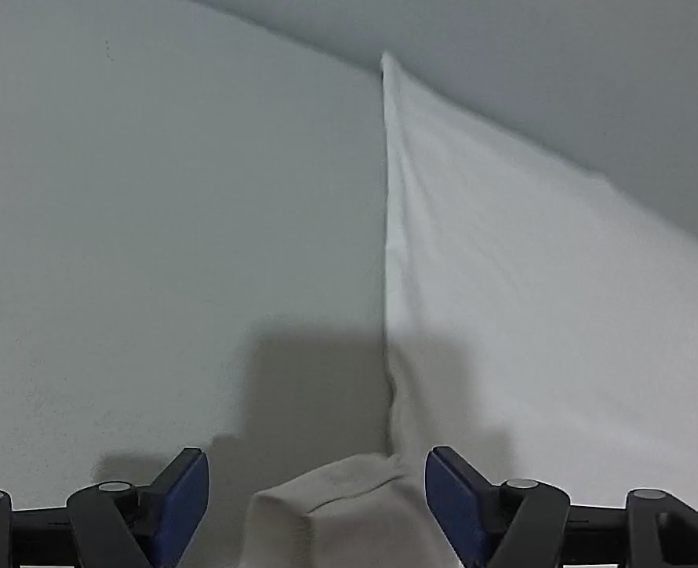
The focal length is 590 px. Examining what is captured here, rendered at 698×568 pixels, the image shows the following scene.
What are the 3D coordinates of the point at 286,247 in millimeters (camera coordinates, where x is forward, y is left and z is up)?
(245, 26, 15)

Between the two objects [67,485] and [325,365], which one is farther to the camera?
[325,365]

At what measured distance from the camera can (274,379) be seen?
204mm

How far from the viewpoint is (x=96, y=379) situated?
0.173 metres

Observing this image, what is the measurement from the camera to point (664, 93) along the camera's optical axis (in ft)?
1.359

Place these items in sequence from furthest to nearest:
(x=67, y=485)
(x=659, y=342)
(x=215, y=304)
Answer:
1. (x=659, y=342)
2. (x=215, y=304)
3. (x=67, y=485)

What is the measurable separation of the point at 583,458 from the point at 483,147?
8.51 inches

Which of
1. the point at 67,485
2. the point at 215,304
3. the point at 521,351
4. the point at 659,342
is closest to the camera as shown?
the point at 67,485

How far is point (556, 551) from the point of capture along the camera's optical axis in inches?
2.92

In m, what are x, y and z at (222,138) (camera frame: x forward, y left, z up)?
(0.268, 0.060, 0.070)

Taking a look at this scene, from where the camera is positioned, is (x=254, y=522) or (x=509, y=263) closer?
(x=254, y=522)

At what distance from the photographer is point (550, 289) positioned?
0.314 metres

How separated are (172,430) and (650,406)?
0.859ft

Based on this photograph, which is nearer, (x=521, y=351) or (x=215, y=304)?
(x=215, y=304)

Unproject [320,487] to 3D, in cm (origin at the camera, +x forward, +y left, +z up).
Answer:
(18.3, 0.9, -6.6)

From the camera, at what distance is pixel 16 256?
0.184 meters

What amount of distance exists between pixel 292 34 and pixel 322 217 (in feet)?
0.596

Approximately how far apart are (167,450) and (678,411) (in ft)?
0.966

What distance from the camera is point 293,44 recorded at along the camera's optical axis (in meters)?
0.358

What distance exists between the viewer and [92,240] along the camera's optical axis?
203 millimetres

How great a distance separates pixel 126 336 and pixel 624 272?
324 millimetres

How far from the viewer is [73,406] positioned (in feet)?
0.536

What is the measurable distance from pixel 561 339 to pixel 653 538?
22.9 cm
